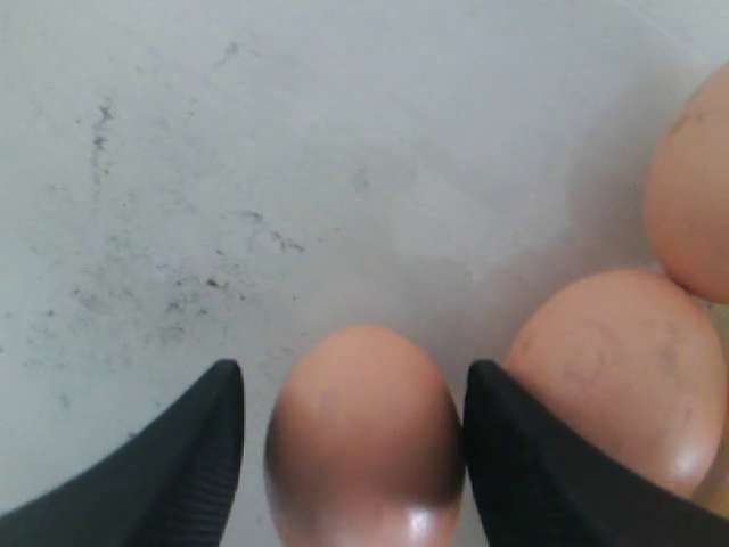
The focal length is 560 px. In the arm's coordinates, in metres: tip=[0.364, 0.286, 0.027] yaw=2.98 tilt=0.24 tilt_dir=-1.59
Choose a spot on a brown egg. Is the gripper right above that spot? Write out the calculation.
Brown egg: pixel (366, 467)
Where the gripper would land: (360, 398)
Error right in the picture ≈ 0.002 m
Error up in the picture ≈ -0.005 m
Picture right, in the arm's axes = (cos(yaw), sin(yaw)) = (cos(2.98), sin(2.98)) = (-0.987, 0.161)
Picture up, in the arm's axes = (-sin(yaw), cos(yaw)) = (-0.161, -0.987)
Move = error right × picture right + error up × picture up = 0.002 × (-0.987, 0.161) + (-0.005) × (-0.161, -0.987) = (-0.001, 0.005) m
Goal = tip + move = (0.364, 0.286) + (-0.001, 0.005) = (0.363, 0.291) m
Length of the move = √((-0.001)² + 0.005²) = 0.005 m
Lined up (within 0.02 m)? 0.005 < 0.02, so yes
